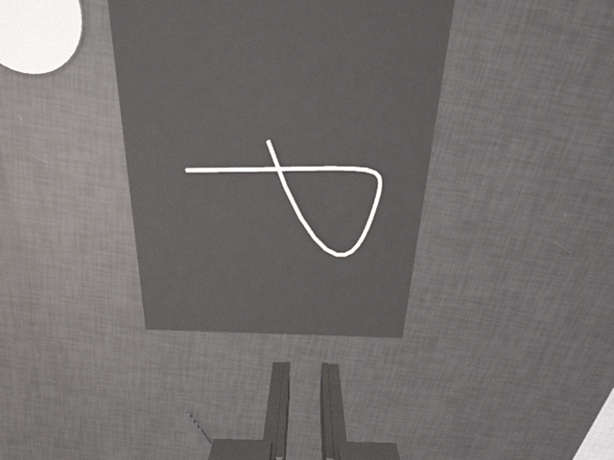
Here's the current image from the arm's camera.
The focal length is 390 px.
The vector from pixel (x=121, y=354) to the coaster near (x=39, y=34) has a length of 0.338 m.
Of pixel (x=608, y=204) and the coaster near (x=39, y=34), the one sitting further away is pixel (x=608, y=204).
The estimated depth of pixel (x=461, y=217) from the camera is 0.405 m.
